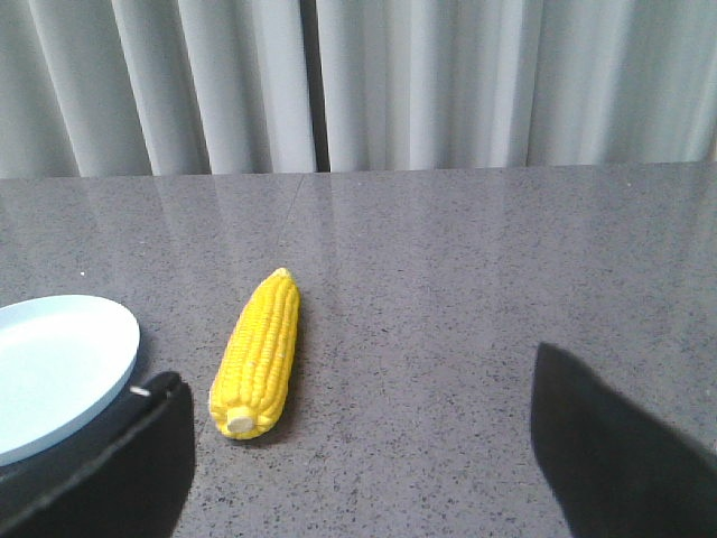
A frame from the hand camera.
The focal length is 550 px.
- How much does the wrist need to advance for the fingertips to be even with the corn at column 259, row 353?
- 235 mm
- The corn at column 259, row 353, left of the hand or right of it?
- left
- does the plate at column 62, row 363 fall within 900 mm of gripper tips
- yes
